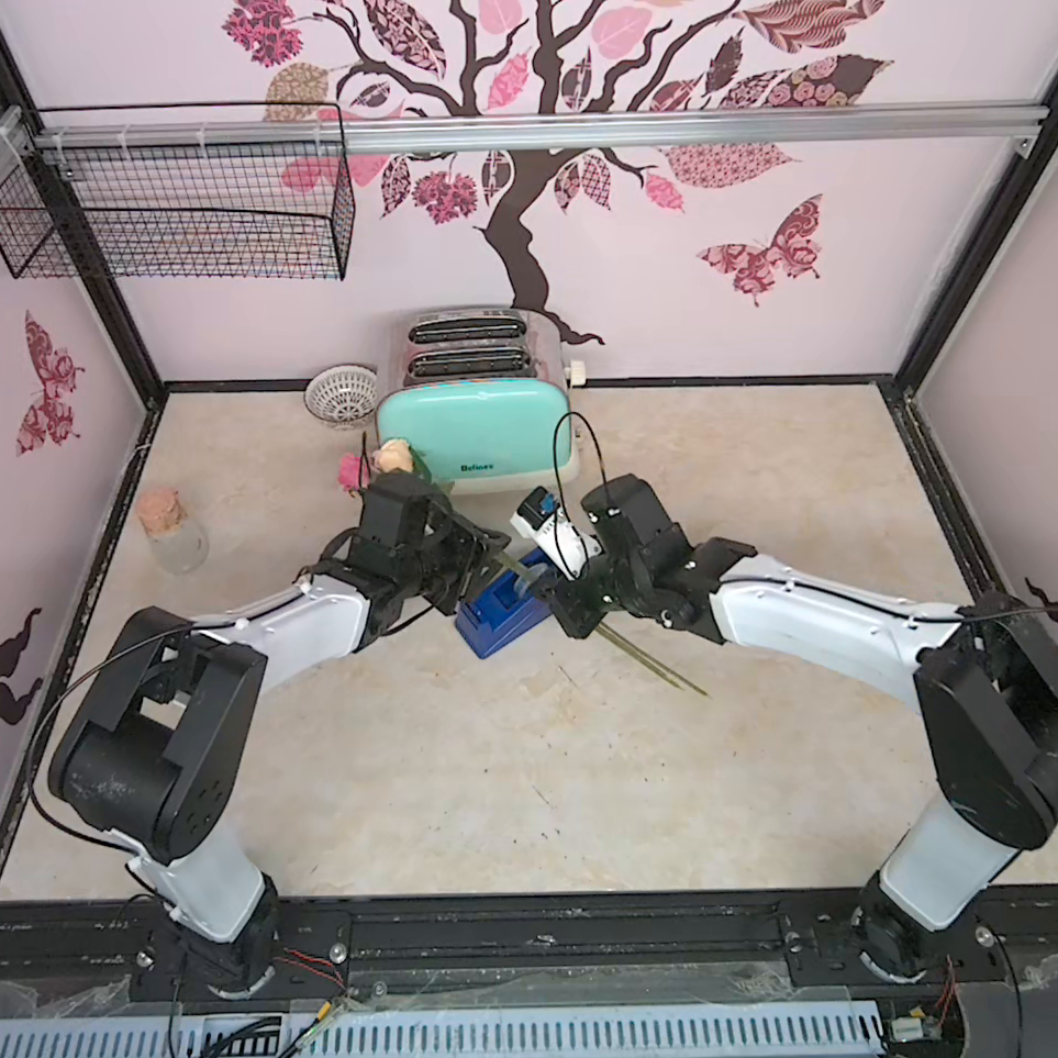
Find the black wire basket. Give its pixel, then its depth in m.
(56, 212), 0.980 m
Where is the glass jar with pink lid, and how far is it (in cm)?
(178, 545), 98.4 cm
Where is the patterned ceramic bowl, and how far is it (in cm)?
(343, 393), 118.9 cm
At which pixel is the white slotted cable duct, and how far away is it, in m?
(814, 1027), 0.720 m
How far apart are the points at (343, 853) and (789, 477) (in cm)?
74.6
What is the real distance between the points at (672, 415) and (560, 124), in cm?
46.2
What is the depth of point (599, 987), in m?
0.74
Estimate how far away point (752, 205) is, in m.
1.06
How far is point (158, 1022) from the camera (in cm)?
72.3
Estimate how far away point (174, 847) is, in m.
0.47
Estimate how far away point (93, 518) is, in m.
1.13
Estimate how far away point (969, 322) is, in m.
1.15
